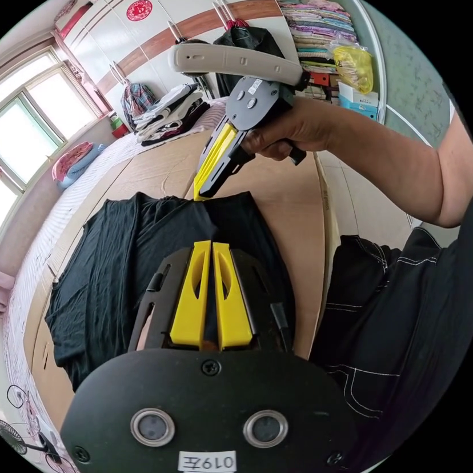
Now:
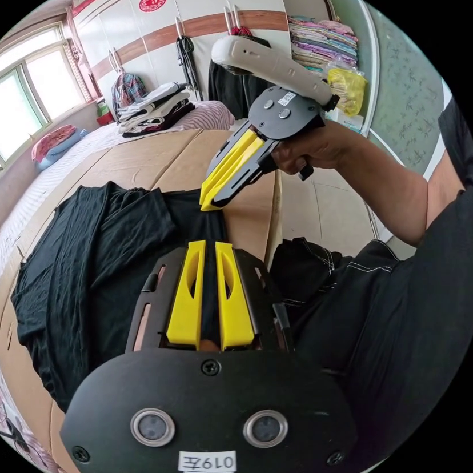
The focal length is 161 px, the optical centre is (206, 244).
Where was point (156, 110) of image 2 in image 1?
[172, 114]
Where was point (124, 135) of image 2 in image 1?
[143, 143]
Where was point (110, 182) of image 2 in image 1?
[139, 193]
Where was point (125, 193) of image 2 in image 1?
[157, 204]
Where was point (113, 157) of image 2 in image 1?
[137, 167]
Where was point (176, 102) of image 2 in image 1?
[190, 103]
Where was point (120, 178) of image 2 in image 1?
[149, 188]
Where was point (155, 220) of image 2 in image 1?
[197, 229]
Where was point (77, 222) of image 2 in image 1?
[110, 238]
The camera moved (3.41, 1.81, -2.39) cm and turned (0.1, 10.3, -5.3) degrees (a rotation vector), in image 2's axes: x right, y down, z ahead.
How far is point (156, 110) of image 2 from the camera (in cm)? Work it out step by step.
Same point in image 1: (172, 114)
Lens distortion: too large to triangulate
Depth ≈ 62.8 cm
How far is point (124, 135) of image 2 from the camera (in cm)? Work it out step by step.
Same point in image 1: (143, 143)
Lens distortion: too large to triangulate
Depth ≈ 80.1 cm
